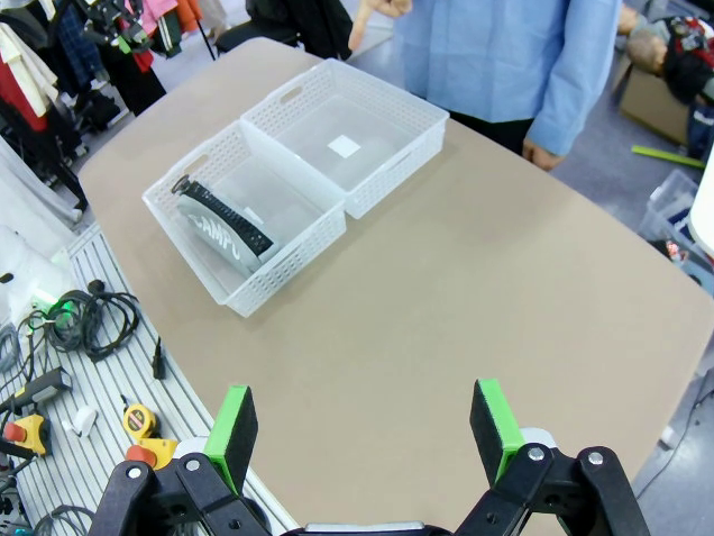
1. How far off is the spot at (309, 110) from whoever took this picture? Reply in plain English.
The distance from the camera to the spot at (309, 110) is 29.2 in.
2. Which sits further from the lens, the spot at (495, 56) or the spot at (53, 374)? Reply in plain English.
Out of the spot at (53, 374) and the spot at (495, 56), the one further from the camera is the spot at (53, 374).
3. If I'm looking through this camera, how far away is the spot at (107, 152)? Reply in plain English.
The distance from the camera to the spot at (107, 152) is 33.1 in.
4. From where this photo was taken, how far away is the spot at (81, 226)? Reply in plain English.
From the viewpoint of this photo, the spot at (81, 226) is 83.3 in away.
